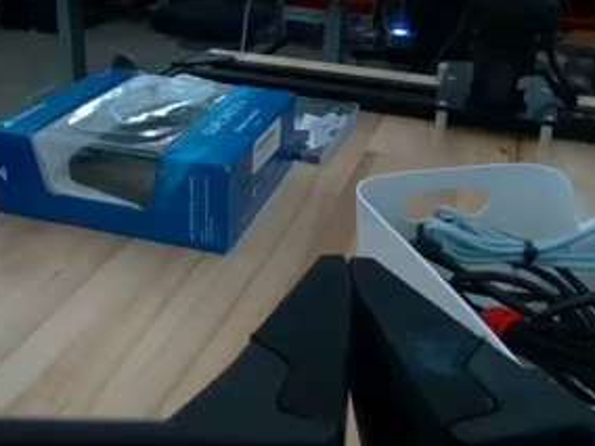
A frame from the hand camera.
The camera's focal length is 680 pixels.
3D distance between point (231, 206) and point (28, 409) (centimetres) ... 18
depth difference (point (225, 327) farther than point (495, 409)) (centimetres) ... 32
further back: point (3, 235) or point (28, 409) ... point (3, 235)
point (231, 206) to point (130, 350) depth separation (centimetres) ... 8
point (413, 181) distance from lens (centimetres) ... 39
